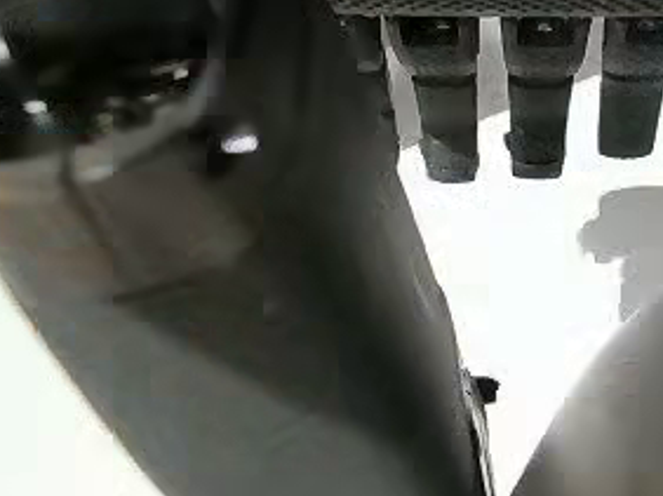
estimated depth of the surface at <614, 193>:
0.542 m
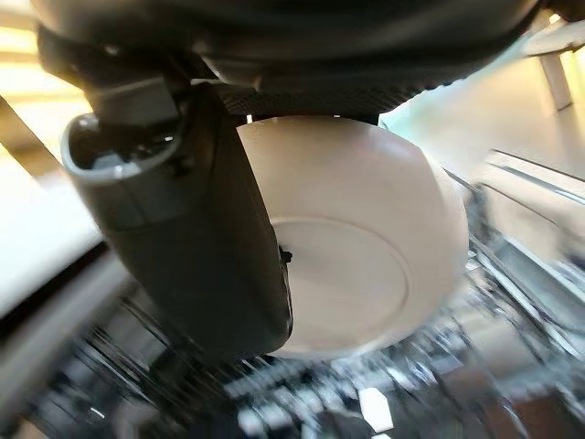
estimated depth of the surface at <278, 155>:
0.098 m
